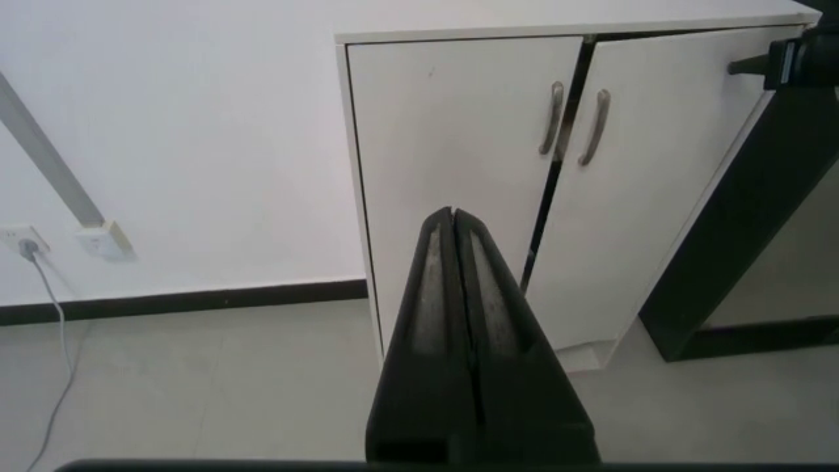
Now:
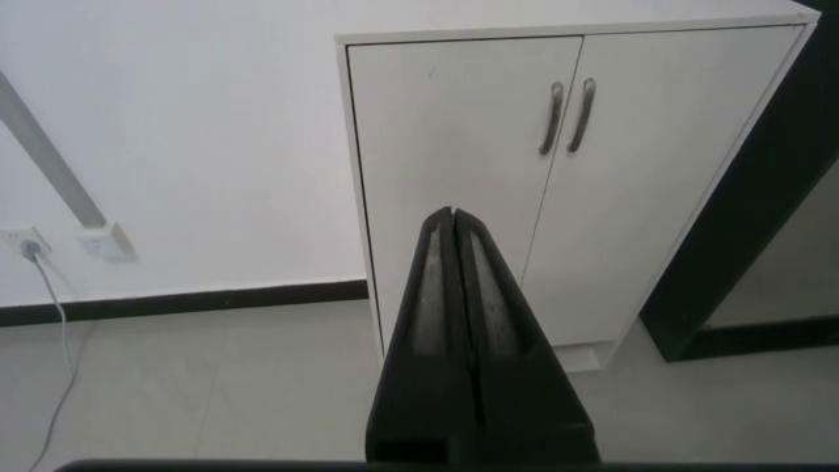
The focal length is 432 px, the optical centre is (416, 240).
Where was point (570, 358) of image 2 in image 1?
[570, 358]
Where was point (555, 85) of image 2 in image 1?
[555, 85]
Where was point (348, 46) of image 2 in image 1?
[347, 45]
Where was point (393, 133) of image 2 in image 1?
[393, 133]
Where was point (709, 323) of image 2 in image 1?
[708, 323]
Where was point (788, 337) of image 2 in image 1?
[787, 337]
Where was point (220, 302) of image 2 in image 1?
[219, 301]
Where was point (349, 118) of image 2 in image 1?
[349, 118]
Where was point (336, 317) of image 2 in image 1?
[335, 317]
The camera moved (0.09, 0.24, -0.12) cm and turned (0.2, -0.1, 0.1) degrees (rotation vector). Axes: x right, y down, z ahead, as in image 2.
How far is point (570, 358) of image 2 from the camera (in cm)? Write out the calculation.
Match in image 1: (570, 358)
Lens distortion: small
Without the rotation = (570, 358) rotated by (-0.2, 0.1, -0.1) degrees = (571, 359)
Shift in x = 571 − 570 = 1 px, too small to triangulate
Depth ≈ 101.3 cm
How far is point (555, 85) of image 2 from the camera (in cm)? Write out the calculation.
Match in image 1: (555, 85)
Lens distortion: small
Without the rotation = (555, 85) rotated by (-0.2, 0.1, -0.1) degrees = (555, 86)
Shift in y = 86 − 85 = 1 px, too small to triangulate
Depth ≈ 47.6 cm
